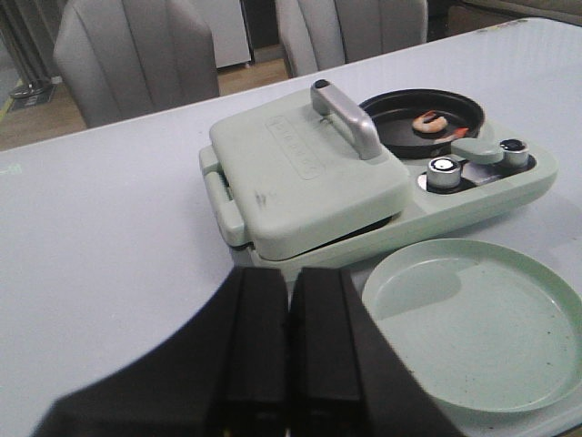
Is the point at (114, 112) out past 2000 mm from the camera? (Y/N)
N
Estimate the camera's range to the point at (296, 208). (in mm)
Roughly 417 mm.
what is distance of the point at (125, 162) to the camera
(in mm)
760 mm or so.
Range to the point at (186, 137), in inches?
It's roughly 31.8 in from the lens.
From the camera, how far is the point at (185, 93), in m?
1.620 m, roughly.
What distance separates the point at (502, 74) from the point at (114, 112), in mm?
I'd say 1277 mm.
